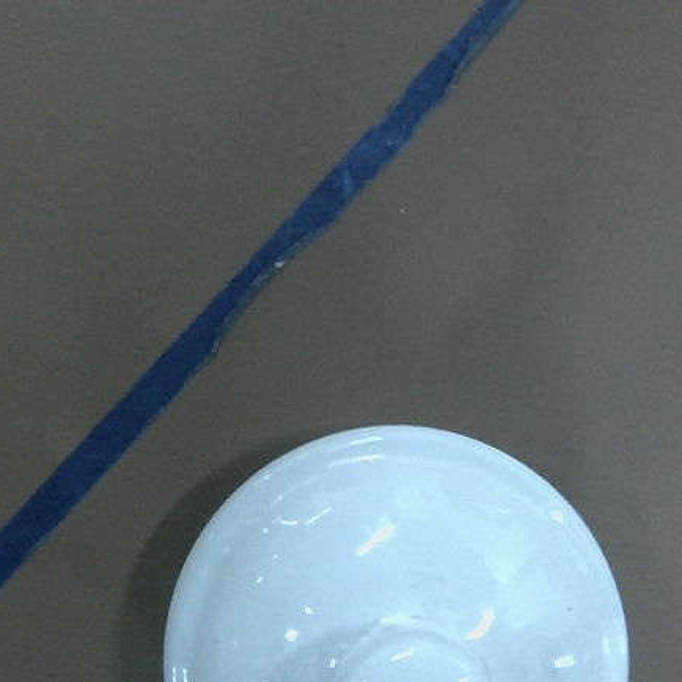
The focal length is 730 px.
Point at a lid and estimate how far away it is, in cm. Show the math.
Position in the image: (398, 597)
Endpoints: (175, 590), (616, 590)
Apparent size = 616 − 175 = 441 px
Actual size ≈ 10.4 cm
Distance from the camera = focal length × actual size ÷ apparent size = 730 × 10.4 ÷ 441 = 17.2 cm
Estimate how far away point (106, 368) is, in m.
0.185
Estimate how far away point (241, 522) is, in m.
0.172
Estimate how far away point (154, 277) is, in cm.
18.6
